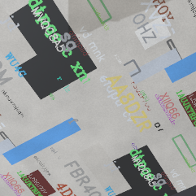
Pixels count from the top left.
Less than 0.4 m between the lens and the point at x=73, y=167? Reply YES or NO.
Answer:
YES
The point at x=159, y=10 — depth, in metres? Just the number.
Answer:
0.212
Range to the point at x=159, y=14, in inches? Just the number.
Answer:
8.4
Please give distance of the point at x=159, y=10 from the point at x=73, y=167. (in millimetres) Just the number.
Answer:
124
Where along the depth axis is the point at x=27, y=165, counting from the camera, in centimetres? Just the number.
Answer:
25.9
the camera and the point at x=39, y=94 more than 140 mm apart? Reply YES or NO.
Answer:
YES
